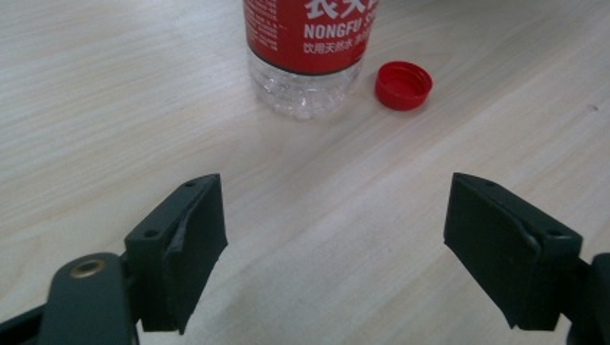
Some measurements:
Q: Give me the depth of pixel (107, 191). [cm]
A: 15cm
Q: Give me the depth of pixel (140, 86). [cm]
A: 18cm
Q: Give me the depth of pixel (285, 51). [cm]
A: 14cm
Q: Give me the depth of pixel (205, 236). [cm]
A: 8cm
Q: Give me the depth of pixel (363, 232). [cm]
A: 14cm
